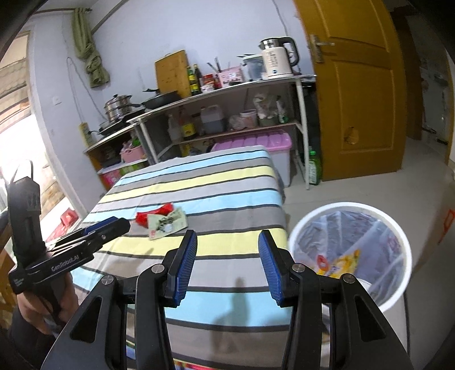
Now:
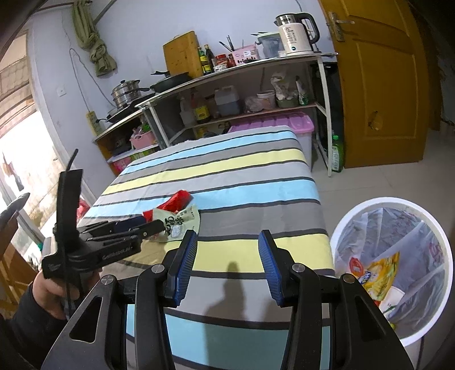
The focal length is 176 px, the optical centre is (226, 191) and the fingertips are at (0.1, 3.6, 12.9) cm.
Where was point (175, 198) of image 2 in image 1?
[167, 205]
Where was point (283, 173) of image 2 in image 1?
[254, 185]
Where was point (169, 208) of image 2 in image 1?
[162, 213]
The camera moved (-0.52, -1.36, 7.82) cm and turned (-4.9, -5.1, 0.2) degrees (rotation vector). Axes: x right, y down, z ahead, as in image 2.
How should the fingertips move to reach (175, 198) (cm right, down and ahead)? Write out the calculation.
In image 1: (167, 205)
Lens distortion: small
Without the rotation = (167, 205) rotated by (4.9, 5.1, -0.2) degrees = (184, 190)
Disparity in x = 184 - 175 = 9 px, too small to triangulate
Depth by eye ≈ 28.1 cm
Right of the camera ≈ -8.4 cm
Down from the camera ≈ 1.1 cm
Offset = (right, down, depth) - fingertips = (-8.4, 1.1, 28.1) - (0.1, 3.6, 12.9) = (-8.5, -2.5, 15.2) cm
Would the fingertips close on that exact spot? no
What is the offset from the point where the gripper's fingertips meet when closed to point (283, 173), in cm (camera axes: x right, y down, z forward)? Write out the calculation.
In image 1: (254, 185)
Lens distortion: too large to triangulate
Depth by eye ≈ 27.5 cm
Right of the camera ≈ 9.4 cm
Down from the camera ≈ -2.9 cm
Offset = (right, down, depth) - fingertips = (9.4, -2.9, 27.5) - (0.1, 3.6, 12.9) = (9.3, -6.5, 14.6) cm
Would the fingertips close on that exact spot? no
